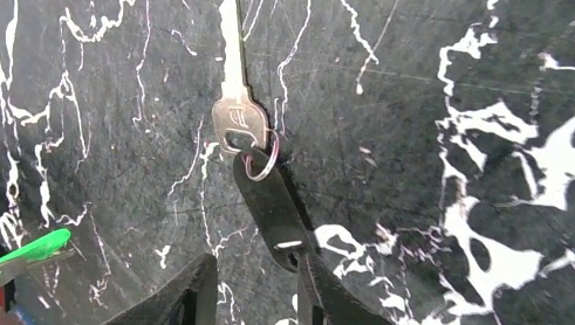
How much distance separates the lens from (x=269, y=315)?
200mm

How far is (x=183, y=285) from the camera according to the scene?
0.110m

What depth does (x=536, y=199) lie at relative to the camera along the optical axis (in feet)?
0.405

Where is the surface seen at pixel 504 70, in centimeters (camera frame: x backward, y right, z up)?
(-11.9, 5.0, 2.1)

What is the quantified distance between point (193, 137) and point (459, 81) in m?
0.103

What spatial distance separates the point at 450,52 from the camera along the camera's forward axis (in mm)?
126

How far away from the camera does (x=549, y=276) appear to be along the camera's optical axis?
0.417 feet

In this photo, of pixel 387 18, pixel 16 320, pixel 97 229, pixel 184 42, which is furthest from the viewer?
pixel 16 320

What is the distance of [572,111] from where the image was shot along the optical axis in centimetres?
11.3

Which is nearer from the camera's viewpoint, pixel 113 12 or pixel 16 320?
pixel 113 12

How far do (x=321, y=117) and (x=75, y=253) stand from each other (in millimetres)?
201

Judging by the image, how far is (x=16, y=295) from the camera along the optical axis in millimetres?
388

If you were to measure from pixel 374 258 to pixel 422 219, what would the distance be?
2.3 cm

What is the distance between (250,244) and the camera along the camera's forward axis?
193mm

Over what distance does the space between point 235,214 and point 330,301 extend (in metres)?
0.098

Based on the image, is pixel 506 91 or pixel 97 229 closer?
pixel 506 91

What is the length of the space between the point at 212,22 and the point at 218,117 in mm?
31

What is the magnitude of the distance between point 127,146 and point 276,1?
10.5 cm

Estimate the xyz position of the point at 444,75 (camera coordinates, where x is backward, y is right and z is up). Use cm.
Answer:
(-12.8, 3.9, 2.1)

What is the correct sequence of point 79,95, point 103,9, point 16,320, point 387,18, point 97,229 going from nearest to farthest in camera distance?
point 387,18 → point 103,9 → point 79,95 → point 97,229 → point 16,320

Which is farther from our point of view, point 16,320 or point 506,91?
point 16,320

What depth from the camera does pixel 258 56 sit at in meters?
0.162

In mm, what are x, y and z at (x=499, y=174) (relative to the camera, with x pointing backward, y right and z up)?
(-127, 53, -3)
